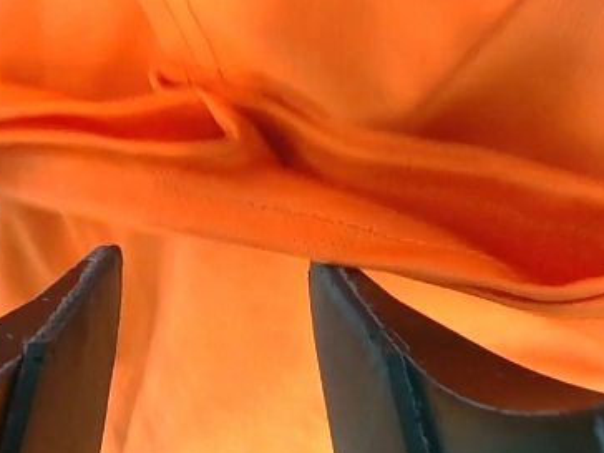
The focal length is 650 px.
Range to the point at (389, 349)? 9.1 centimetres
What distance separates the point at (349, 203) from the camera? 14.7 centimetres
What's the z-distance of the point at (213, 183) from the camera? 15.2 centimetres
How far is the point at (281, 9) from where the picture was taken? 14.2 centimetres
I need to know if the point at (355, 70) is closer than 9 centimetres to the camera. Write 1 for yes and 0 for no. 0
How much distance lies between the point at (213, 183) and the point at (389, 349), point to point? 7.4 centimetres
